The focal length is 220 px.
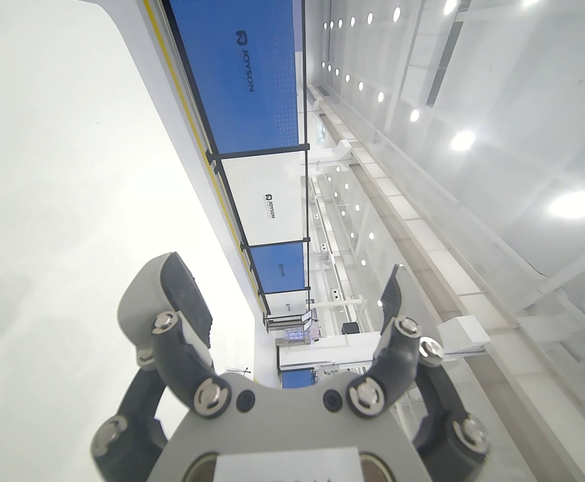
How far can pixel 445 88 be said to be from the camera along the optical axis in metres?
2.860

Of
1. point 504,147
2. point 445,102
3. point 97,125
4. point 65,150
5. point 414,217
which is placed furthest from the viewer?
point 414,217

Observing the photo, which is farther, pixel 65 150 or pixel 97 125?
pixel 97 125

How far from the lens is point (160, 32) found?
4.711 ft

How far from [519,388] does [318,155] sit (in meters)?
5.347

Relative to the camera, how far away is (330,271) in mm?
5245

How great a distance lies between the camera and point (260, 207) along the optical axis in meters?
2.541

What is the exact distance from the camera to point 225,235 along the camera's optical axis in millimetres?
2451

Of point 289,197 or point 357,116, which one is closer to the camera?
point 289,197

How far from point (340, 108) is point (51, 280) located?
24.007 ft

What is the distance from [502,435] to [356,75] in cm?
690.8

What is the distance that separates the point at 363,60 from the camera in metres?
4.425

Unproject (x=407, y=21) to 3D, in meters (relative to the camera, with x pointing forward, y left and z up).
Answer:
(3.114, -1.866, 3.694)

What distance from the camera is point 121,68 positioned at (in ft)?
0.917

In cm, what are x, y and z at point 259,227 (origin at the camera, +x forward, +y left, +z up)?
(274.1, 39.6, 36.5)

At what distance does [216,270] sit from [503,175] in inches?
133.91

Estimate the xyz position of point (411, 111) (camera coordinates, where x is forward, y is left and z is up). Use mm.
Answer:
(3524, -2108, 2492)

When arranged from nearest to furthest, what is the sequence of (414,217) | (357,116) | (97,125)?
(97,125) → (414,217) → (357,116)

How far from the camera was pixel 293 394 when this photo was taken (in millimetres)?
61

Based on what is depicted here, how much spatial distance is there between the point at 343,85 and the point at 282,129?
4.906 m

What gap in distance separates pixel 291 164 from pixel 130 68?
2022 millimetres

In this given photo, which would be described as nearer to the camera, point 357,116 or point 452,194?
point 452,194

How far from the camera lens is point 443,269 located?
10.001 feet
